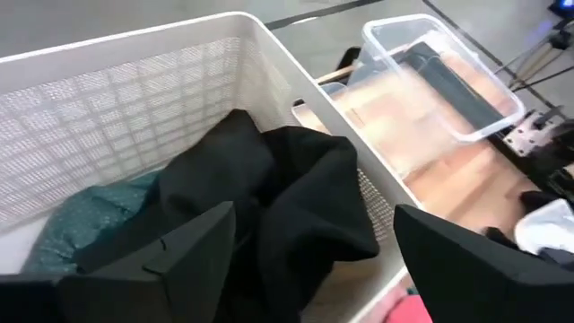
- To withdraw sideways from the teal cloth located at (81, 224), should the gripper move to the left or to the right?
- Right.
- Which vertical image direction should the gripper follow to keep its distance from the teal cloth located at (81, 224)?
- Up.
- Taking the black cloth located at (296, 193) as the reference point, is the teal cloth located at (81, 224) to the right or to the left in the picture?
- Left.
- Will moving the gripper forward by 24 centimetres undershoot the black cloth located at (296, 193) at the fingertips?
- No.
